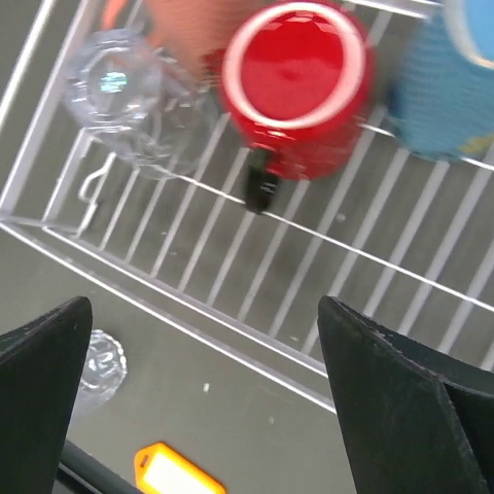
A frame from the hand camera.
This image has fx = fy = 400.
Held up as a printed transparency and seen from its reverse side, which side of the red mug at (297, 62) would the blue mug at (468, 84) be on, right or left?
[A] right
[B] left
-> B
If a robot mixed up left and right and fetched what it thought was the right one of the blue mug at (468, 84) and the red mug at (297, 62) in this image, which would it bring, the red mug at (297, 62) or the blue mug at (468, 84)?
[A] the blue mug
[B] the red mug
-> B
